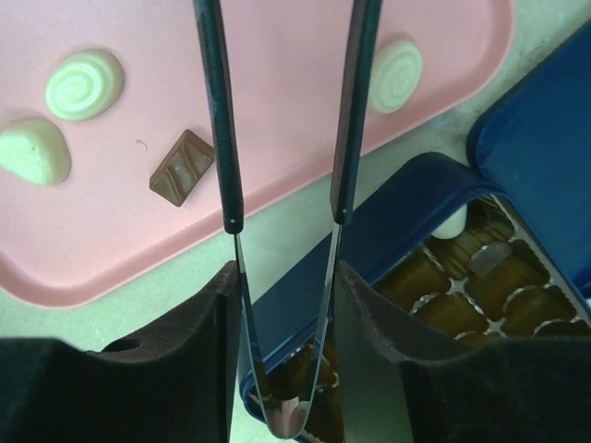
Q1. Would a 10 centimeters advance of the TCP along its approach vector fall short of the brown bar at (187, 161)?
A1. nope

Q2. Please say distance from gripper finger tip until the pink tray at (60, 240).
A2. 14.6 centimeters

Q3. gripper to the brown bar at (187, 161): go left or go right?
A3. left

